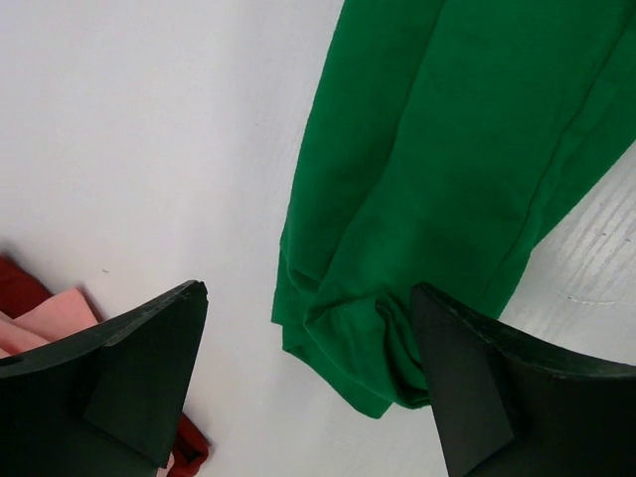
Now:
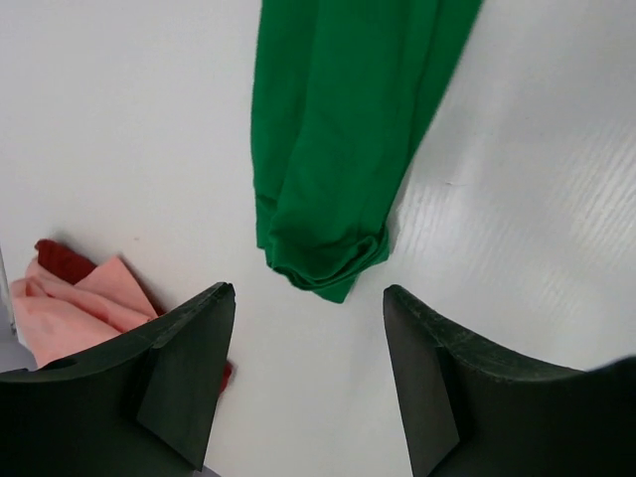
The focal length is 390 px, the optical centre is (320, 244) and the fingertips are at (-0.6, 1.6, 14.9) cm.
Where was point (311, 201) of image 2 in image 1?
[371, 284]
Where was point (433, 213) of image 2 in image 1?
[535, 330]
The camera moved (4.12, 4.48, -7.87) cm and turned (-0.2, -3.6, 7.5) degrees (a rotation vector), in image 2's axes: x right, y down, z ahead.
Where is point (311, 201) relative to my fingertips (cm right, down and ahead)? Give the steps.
Same point in image 1: (371, 284)
Lens distortion: small
Corrected for the turn = (371, 284) rotated by (0.2, 3.6, -7.5) degrees = (401, 274)
Shift in x = 401 - 311 = 90 px
Pixels from centre = 401 - 320 = 81 px
Depth = (focal length * move right - pixels from centre * move ahead) / shift = (390 * 4.12 - 81 * (-7.87)) / 90 = (1606.8 - (-637.47)) / 90 = 2244.27 / 90 = 24.9 cm
Right of the camera = (x - centre x) * depth / focal length = (311 - 320) * 24.9 / 390 = -0.6 cm
Down from the camera = (y - centre y) * depth / focal length = (201 - 244) * 24.9 / 390 = -2.7 cm
From the fingertips = (right, down, depth) - fingertips = (-0.6, -2.7, 24.9) - (-0.6, 1.6, 14.9) = (0.0, -4.3, 10.0) cm
Would closing now pinch that exact spot? no
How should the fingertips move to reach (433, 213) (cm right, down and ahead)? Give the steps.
Same point in image 1: (535, 330)
Lens distortion: small
Corrected for the turn = (535, 330) rotated by (0.2, 3.6, -7.5) degrees = (578, 300)
Shift in x = 578 - 433 = 145 px
Pixels from centre = 578 - 320 = 258 px
Depth = (focal length * move right - pixels from centre * move ahead) / shift = (390 * 4.12 - 258 * (-7.87)) / 145 = (1606.8 - (-2030.46)) / 145 = 3637.26 / 145 = 25.1 cm
Right of the camera = (x - centre x) * depth / focal length = (433 - 320) * 25.1 / 390 = 7.3 cm
Down from the camera = (y - centre y) * depth / focal length = (213 - 244) * 25.1 / 390 = -2.0 cm
From the fingertips = (right, down, depth) - fingertips = (7.3, -2.0, 25.1) - (-0.6, 1.6, 14.9) = (7.9, -3.6, 10.2) cm
Would closing now pinch that exact spot? no
